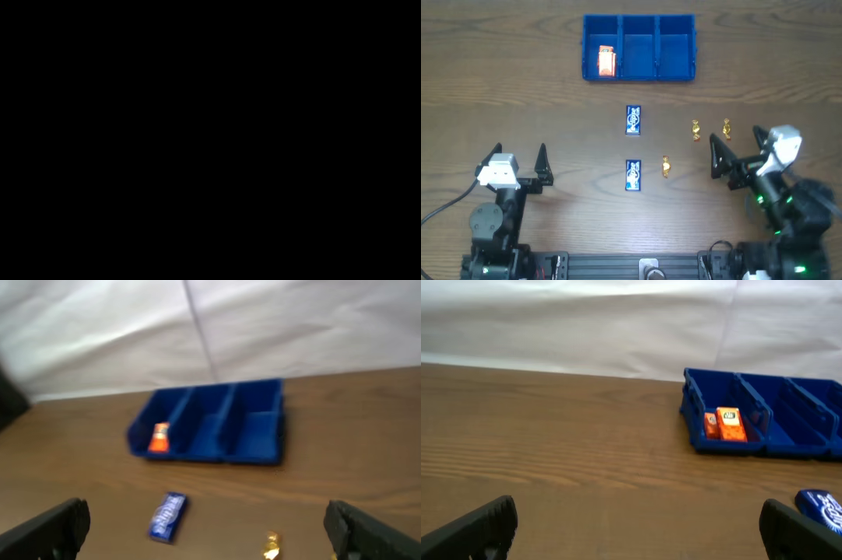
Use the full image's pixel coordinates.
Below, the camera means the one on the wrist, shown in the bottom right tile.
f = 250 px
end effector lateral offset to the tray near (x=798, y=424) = right by 264 millimeters
